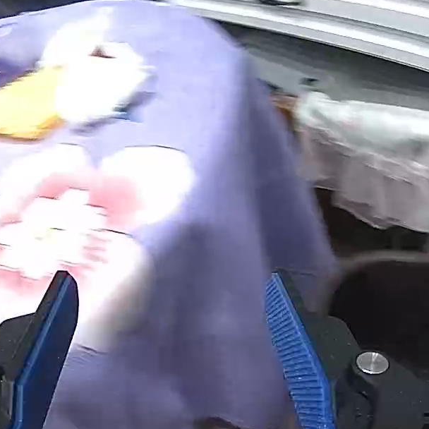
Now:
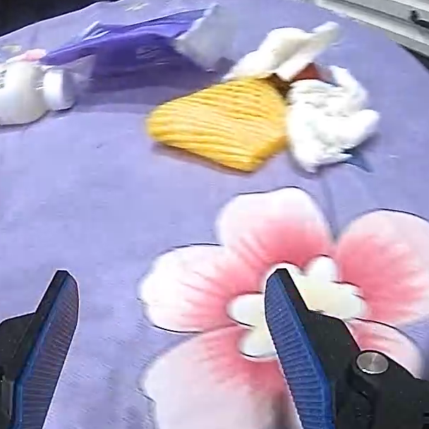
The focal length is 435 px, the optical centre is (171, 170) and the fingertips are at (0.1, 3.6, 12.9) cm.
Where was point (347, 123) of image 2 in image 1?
[113, 85]
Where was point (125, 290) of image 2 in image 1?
out of view
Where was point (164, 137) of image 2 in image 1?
out of view
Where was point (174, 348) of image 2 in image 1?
out of view
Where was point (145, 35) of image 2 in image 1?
out of view
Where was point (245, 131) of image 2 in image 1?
[35, 108]
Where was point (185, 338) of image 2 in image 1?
out of view
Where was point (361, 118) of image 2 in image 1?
[132, 79]
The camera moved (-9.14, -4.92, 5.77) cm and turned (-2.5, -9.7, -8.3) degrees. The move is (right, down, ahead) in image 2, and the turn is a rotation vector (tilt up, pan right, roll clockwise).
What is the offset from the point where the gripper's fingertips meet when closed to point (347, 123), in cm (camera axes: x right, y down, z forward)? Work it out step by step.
Match in image 1: (113, 85)
Lens distortion: too large to triangulate
Estimated depth ≈ 26.1 cm
Right of the camera ≈ 11.3 cm
Down from the camera ≈ -3.0 cm
Offset = (right, down, depth) − fingertips = (11.3, -3.0, 26.1) − (0.1, 3.6, 12.9) = (11.2, -6.6, 13.2) cm
Between the fingers? no
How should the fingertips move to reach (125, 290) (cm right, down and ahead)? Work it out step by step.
Match in image 1: out of view, so can't triangulate
Estimated depth ≈ 22.1 cm
Right of the camera ≈ -2.4 cm
Down from the camera ≈ 6.3 cm
Offset = (right, down, depth) − fingertips = (-2.4, 6.3, 22.1) − (0.1, 3.6, 12.9) = (-2.5, 2.7, 9.2) cm
Between the fingers? no
